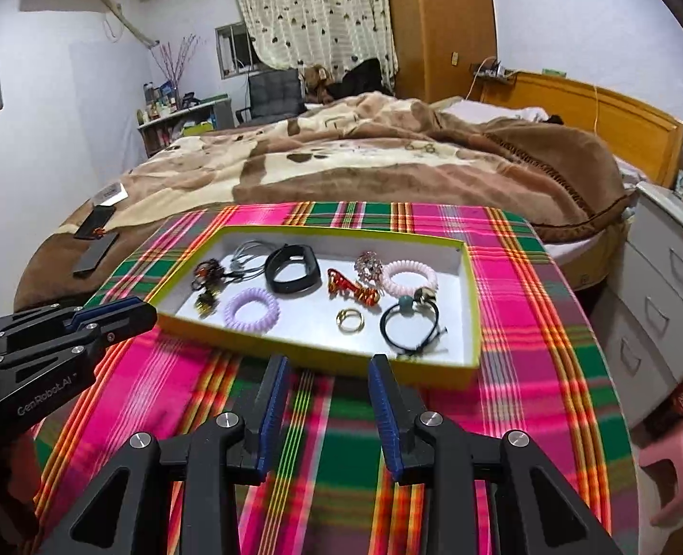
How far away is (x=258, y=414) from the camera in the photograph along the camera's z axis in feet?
0.26

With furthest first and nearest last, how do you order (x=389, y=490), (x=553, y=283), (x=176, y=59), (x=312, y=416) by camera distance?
(x=176, y=59), (x=553, y=283), (x=312, y=416), (x=389, y=490)

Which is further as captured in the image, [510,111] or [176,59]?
[176,59]

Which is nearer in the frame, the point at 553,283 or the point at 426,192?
the point at 553,283

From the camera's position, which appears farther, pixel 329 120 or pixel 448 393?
pixel 329 120

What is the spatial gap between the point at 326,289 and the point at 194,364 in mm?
140

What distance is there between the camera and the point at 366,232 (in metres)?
0.30

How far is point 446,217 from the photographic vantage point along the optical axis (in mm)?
391

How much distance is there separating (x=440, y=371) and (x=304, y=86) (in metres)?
2.59

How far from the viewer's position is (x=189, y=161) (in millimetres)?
923

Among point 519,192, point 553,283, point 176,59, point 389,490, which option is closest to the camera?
point 389,490

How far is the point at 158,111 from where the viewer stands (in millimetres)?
1879

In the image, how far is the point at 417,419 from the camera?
0.08m

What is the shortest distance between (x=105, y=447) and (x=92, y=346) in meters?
0.13

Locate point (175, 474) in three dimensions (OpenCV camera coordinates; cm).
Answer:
(-4.6, 5.6, 6.0)

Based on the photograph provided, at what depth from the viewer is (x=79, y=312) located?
0.418 ft

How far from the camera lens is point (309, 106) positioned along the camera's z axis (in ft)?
6.79

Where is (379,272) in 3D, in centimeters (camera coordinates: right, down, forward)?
(3.6, -0.5, 27.8)

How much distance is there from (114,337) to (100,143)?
7.321 ft

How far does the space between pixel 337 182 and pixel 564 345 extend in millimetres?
573

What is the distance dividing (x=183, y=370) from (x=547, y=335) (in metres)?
0.32

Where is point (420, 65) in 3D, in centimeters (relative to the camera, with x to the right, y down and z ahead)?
(55.3, -143.1, 157.0)

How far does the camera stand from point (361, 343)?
22.9cm
